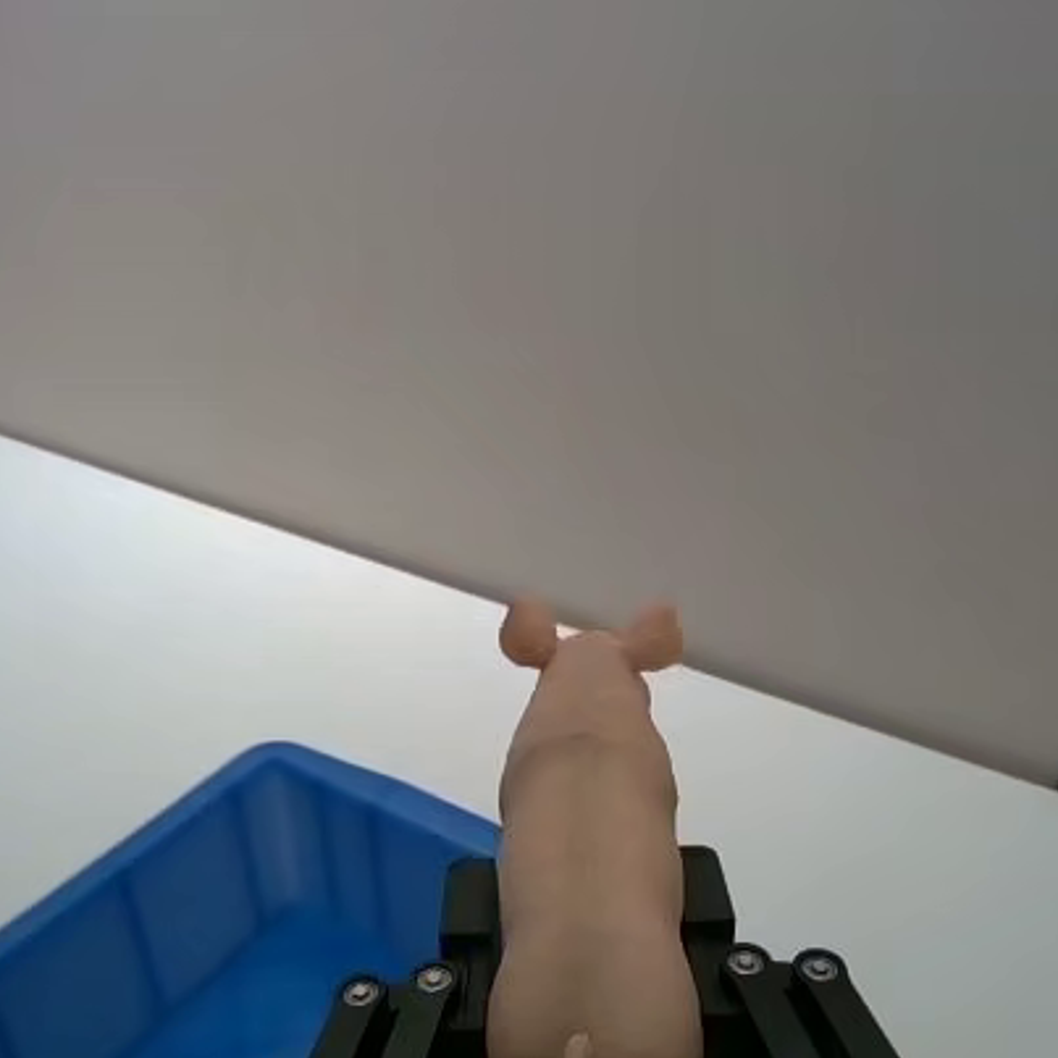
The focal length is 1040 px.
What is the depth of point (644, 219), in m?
0.45
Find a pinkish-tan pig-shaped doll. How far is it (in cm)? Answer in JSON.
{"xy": [594, 1019], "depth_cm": 12.9}
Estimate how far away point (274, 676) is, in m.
0.52
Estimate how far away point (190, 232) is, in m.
0.59
